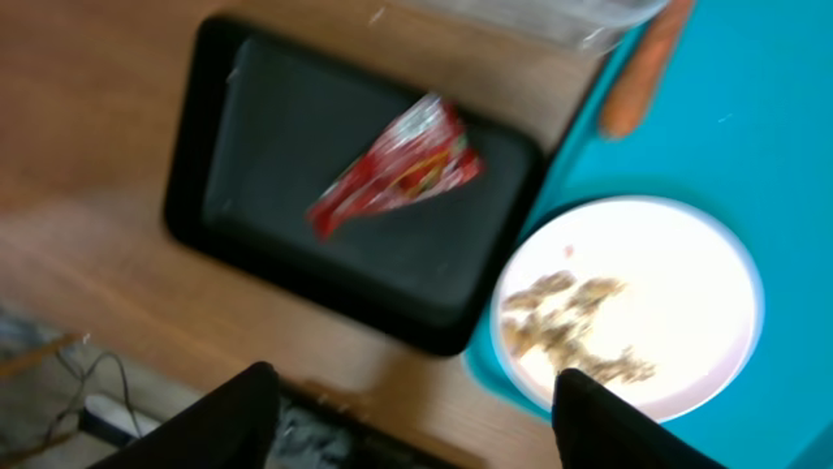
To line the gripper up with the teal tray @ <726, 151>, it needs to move 0.217 meters to the right.
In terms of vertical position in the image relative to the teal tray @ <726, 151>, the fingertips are further down.
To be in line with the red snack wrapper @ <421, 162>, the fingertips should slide 0.003 meters to the right.
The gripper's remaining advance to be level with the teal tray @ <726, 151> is 0.219 meters.
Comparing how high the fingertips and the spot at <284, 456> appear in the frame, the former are higher.
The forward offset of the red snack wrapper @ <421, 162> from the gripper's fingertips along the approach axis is 0.231 meters.
